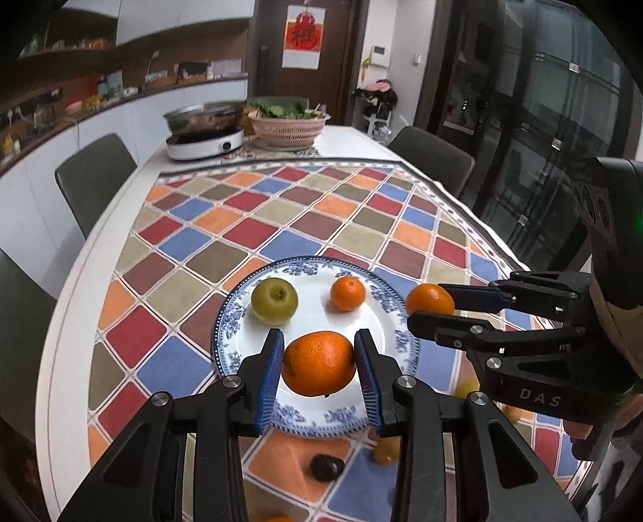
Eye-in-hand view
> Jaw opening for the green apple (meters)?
0.046m
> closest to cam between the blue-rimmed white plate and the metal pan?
The blue-rimmed white plate
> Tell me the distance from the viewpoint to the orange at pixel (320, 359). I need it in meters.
0.105m
